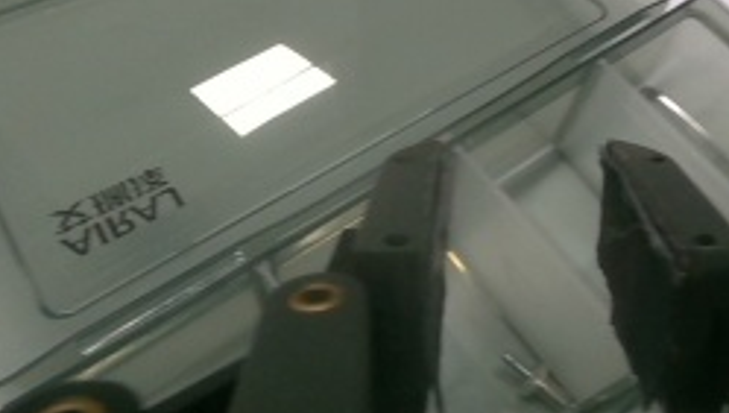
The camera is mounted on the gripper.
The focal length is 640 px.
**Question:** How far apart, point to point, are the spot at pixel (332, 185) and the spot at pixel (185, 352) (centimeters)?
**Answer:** It comes to 5.4 centimeters.

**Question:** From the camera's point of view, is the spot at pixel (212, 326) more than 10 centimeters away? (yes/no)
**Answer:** Yes

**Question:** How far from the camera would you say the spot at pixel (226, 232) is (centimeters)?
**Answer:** The spot at pixel (226, 232) sits about 16.6 centimeters away.

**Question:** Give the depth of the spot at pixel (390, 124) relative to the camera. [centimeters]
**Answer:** Looks like 18.9 centimeters.

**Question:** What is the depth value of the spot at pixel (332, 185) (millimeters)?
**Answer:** 176 millimeters.

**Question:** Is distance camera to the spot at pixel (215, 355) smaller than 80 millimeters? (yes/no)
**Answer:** No

